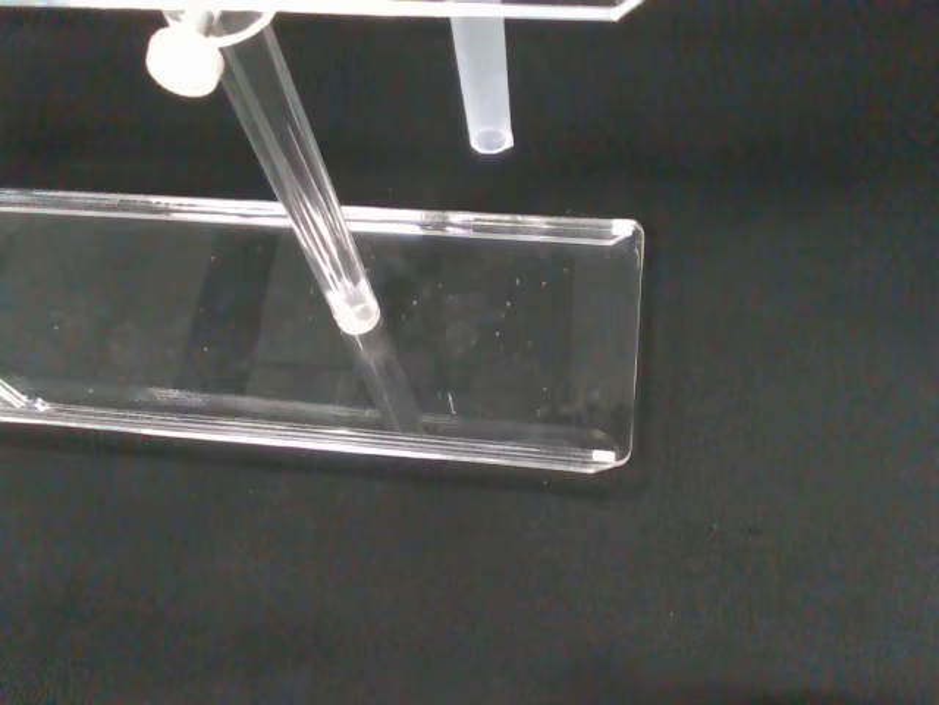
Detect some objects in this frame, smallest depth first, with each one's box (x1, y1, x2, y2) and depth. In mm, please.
translucent white plastic tube: [450, 18, 514, 154]; 183 mm
translucent white plastic tube: [222, 26, 380, 335]; 205 mm

